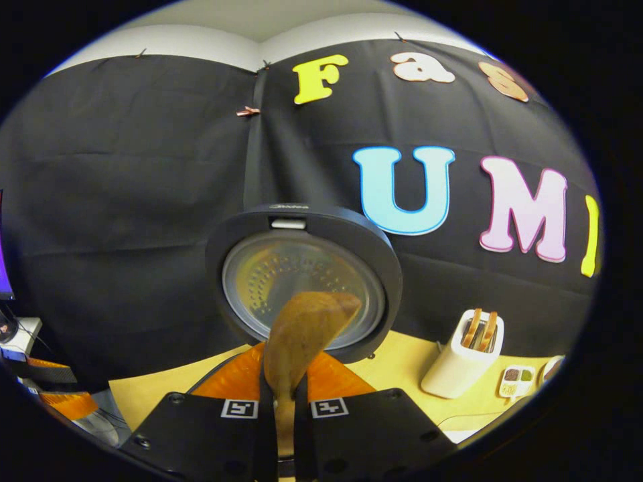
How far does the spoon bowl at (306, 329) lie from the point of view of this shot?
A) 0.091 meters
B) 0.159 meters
A) 0.091 meters

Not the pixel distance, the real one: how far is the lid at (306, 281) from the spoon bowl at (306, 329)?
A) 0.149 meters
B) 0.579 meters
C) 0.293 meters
A) 0.149 meters

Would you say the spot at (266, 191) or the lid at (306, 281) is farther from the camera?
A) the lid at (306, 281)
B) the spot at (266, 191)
B) the spot at (266, 191)

